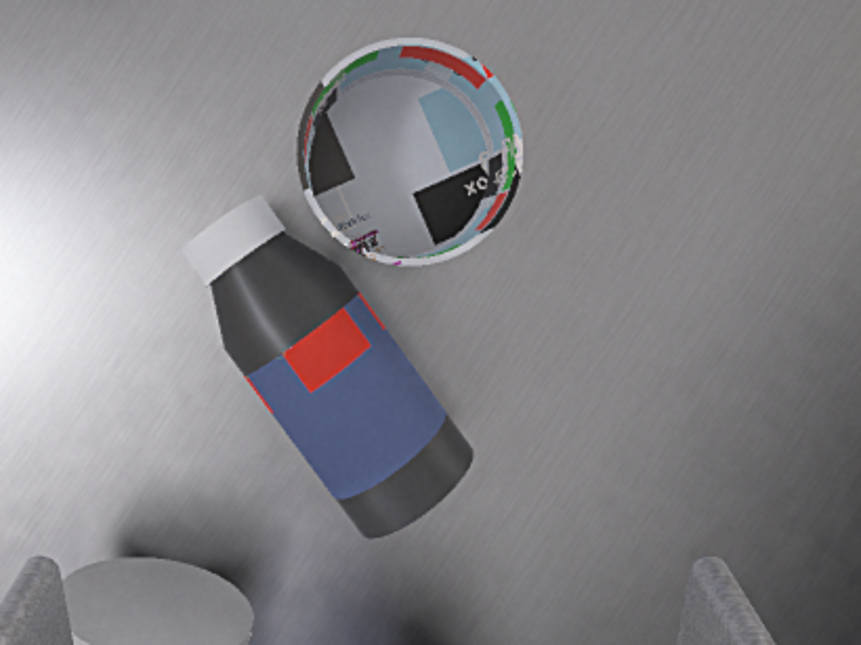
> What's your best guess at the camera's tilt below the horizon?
80°
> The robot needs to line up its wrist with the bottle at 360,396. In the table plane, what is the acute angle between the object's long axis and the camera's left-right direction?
54°
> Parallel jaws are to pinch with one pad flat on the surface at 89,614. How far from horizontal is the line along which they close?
0°
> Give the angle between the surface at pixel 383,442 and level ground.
7°
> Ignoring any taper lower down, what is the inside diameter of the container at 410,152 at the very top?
60 millimetres
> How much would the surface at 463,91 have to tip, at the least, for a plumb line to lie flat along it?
2°
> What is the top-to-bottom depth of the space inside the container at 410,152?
38 millimetres
